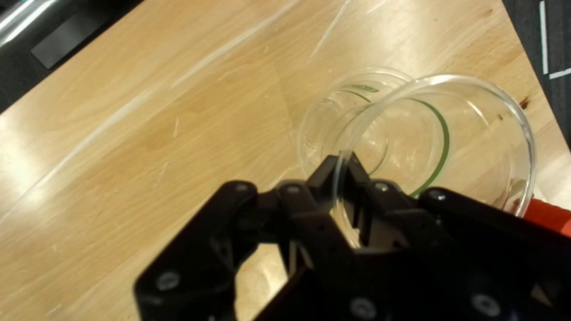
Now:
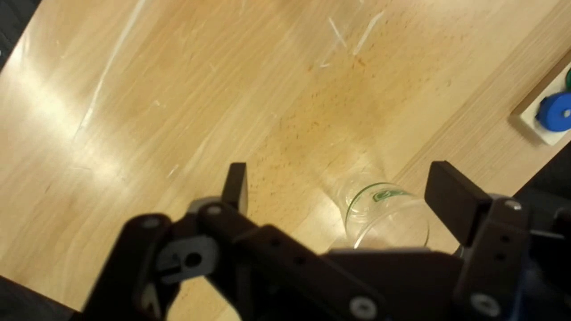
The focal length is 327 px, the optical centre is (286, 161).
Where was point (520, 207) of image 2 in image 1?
on the gripper
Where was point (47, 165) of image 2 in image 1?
out of view
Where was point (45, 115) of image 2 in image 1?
out of view
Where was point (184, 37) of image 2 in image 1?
[103, 187]
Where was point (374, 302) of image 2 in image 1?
on the gripper
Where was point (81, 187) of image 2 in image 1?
out of view
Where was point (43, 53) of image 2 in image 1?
out of view
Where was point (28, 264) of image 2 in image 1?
out of view
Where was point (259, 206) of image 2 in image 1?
out of view
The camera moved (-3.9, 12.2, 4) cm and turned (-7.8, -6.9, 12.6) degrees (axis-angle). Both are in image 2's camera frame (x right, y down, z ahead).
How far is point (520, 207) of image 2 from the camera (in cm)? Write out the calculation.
Same point in image 1: it moves with the camera, so can't triangulate
Estimated depth ≈ 11.5 cm
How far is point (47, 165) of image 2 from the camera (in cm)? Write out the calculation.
Same point in image 1: out of view, so can't triangulate
Estimated depth ≈ 30.5 cm
